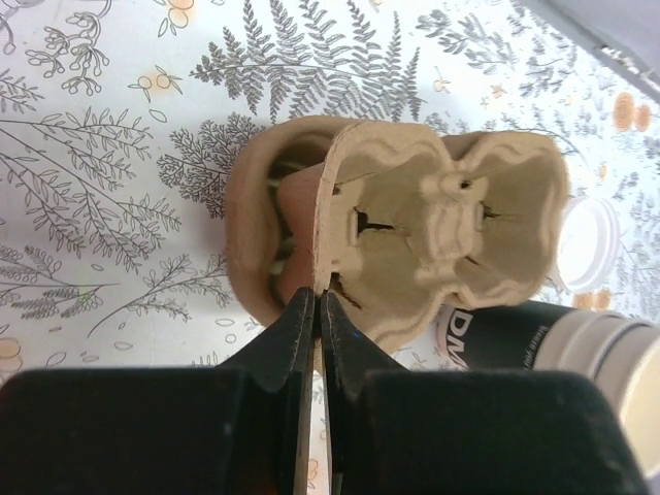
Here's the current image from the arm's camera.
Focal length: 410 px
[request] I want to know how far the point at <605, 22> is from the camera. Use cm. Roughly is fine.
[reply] The z-distance from the camera to the point at <605, 22> is 37 centimetres.
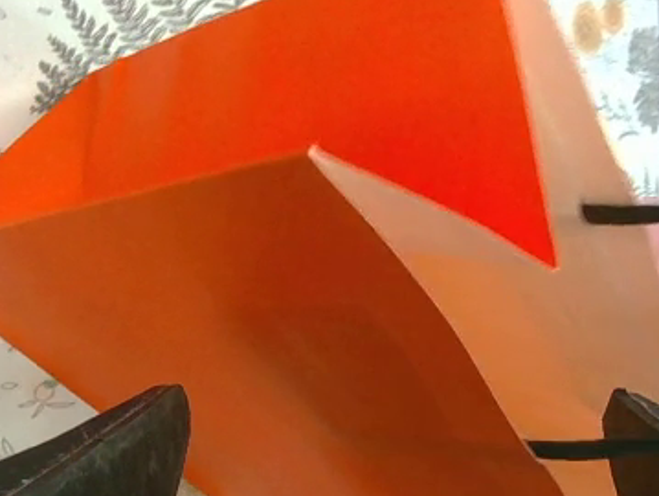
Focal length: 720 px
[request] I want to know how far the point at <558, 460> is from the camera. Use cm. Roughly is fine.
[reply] The z-distance from the camera to the point at <558, 460> is 13 centimetres.
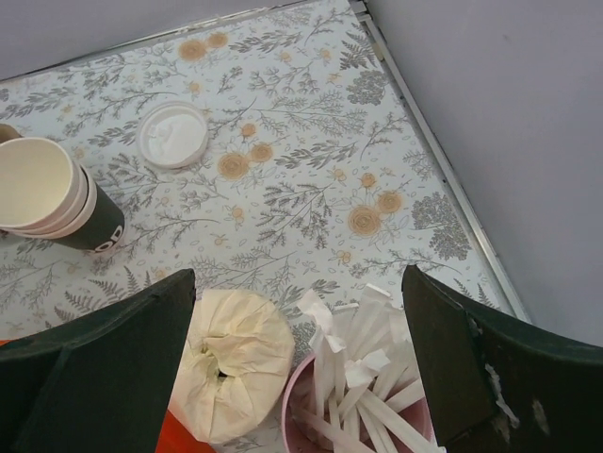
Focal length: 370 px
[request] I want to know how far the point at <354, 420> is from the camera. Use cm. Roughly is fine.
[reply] The z-distance from the camera to the point at <354, 420> is 27 centimetres.
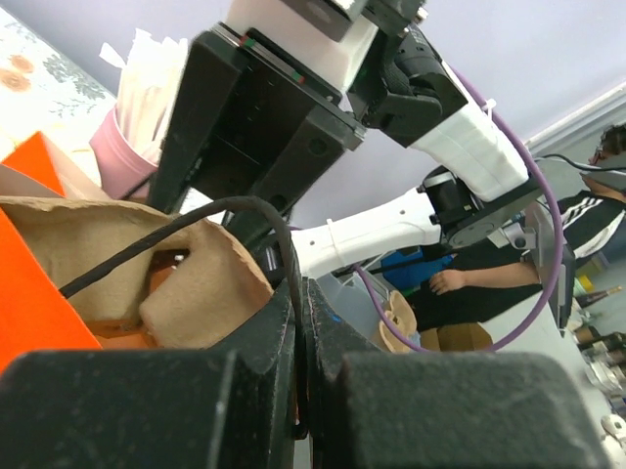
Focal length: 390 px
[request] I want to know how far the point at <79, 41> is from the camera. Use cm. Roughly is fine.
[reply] The z-distance from the camera to the point at <79, 41> is 61 centimetres.
